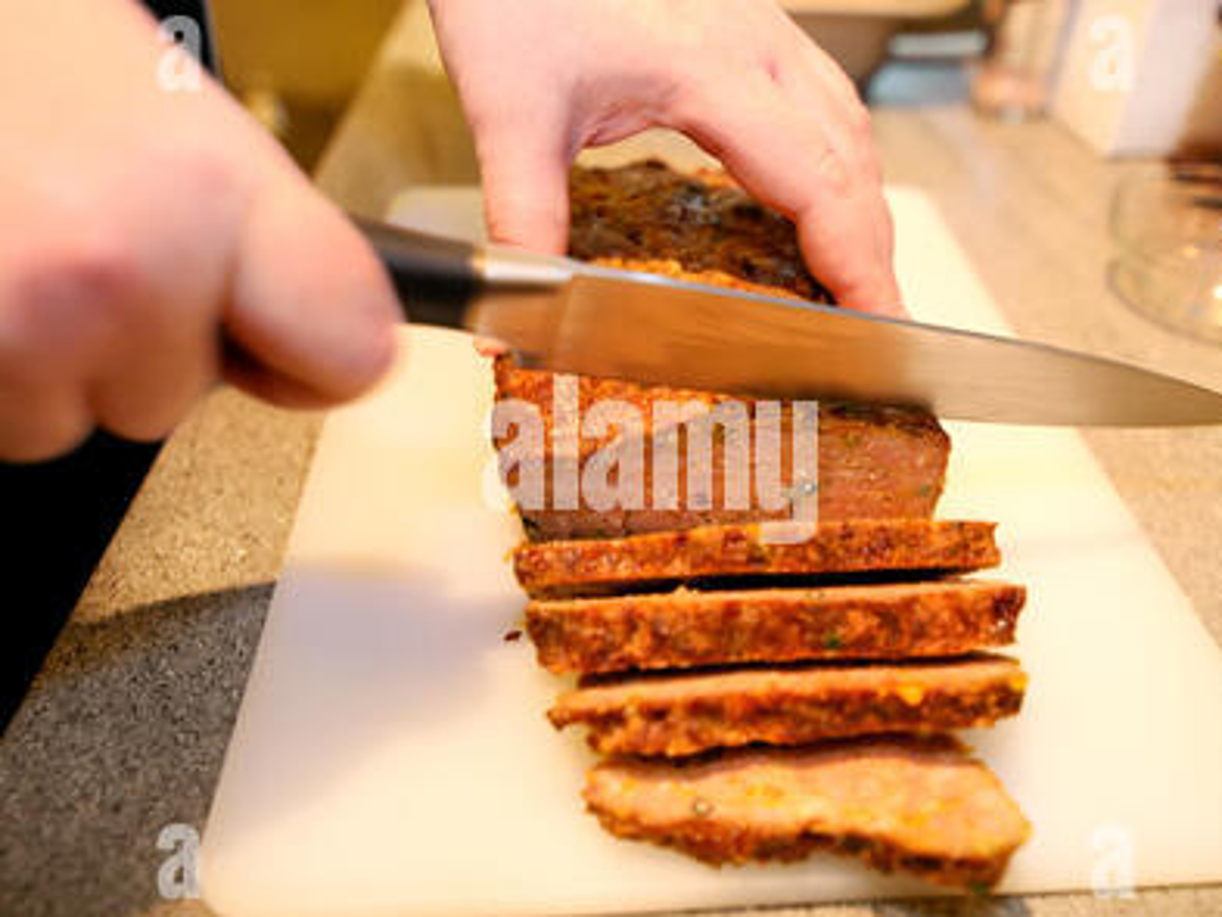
**Quick question, how long is the meatloaf slice seen at column 769, row 626 (cm)? Round it. Don't use digits.**
eleven centimetres

**Can you estimate how far the white cutting board seen at column 492, row 787 is from the knife seen at column 766, row 343 (cm)? Round it. Don't use digits.**
thirteen centimetres

